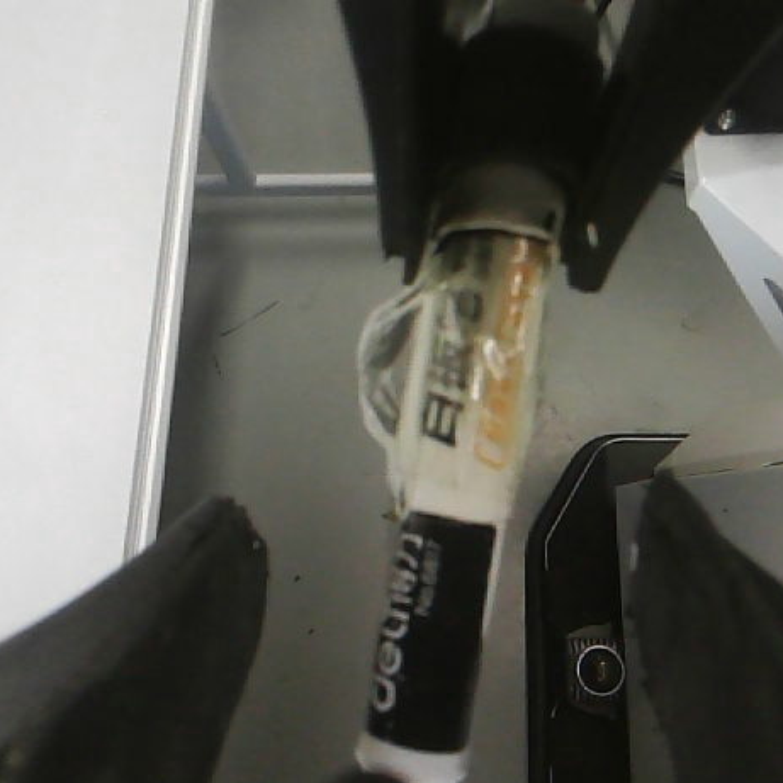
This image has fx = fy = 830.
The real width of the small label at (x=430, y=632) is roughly 1.3cm.
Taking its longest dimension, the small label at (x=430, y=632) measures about 2.8cm.
